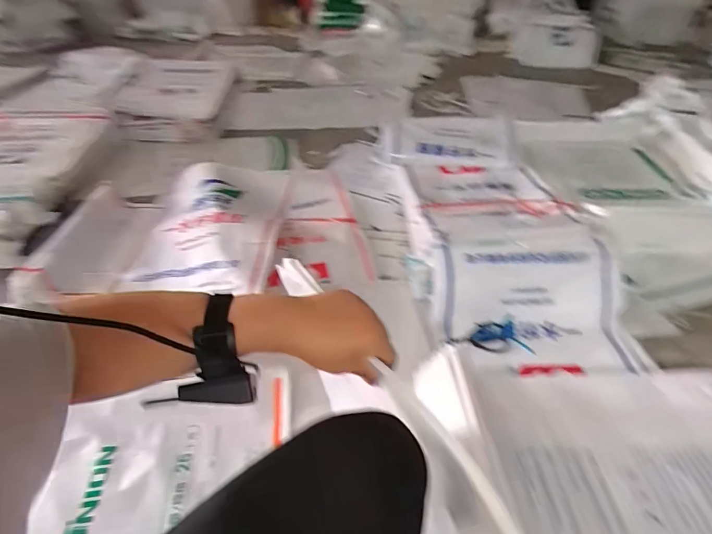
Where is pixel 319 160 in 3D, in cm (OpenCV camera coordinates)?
(-18.3, -53.6, 205.1)

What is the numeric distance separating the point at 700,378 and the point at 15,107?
117.87 inches

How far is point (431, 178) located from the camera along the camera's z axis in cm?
161.5

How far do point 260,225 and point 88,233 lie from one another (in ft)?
1.947

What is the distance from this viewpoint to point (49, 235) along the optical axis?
1.376m

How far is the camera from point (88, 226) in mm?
1338

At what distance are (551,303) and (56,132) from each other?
2160mm

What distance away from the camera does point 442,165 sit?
158.8 cm

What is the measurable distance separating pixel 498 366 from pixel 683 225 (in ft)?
2.764

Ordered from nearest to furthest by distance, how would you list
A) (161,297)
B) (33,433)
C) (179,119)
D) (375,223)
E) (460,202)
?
(33,433)
(161,297)
(460,202)
(375,223)
(179,119)

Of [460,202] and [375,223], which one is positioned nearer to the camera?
[460,202]

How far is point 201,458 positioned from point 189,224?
74.9 cm

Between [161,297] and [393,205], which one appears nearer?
[161,297]

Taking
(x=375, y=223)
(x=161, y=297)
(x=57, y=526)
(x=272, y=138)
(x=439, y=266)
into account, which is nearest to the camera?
(x=161, y=297)

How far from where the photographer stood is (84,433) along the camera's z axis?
2.898 feet

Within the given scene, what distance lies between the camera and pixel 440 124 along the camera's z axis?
5.874 ft

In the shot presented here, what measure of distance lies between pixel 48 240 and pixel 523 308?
4.907 ft

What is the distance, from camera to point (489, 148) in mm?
1683

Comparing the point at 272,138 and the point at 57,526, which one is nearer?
the point at 57,526

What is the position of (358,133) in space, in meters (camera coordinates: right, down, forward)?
(0.015, -0.713, 2.174)

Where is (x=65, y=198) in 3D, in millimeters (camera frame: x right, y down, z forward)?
(-1137, -266, 1590)

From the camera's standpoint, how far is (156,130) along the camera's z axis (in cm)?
208.4

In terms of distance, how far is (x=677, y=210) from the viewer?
1328mm
